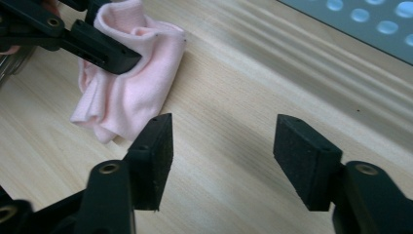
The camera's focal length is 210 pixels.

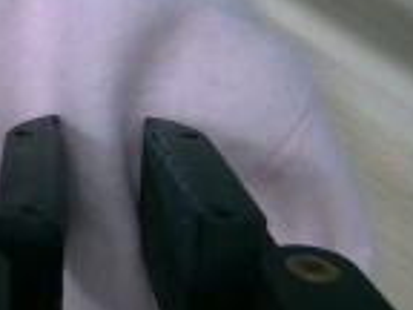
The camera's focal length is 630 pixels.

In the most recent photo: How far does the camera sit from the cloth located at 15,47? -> About 10.1 centimetres.
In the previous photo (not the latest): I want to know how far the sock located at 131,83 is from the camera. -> About 14.8 centimetres from the camera.
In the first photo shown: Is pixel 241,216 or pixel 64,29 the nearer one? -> The nearer one is pixel 64,29.
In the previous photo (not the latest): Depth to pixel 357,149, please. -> Maybe 12.9 centimetres.
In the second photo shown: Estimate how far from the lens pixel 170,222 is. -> The camera is 8.4 centimetres from pixel 170,222.
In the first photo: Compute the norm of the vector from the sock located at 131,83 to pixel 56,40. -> approx 4.8 centimetres
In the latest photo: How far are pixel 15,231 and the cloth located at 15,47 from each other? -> It comes to 4.3 centimetres.
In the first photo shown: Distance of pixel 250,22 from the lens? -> Roughly 15.5 centimetres from the viewpoint.
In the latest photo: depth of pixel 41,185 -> Approximately 7.7 centimetres.
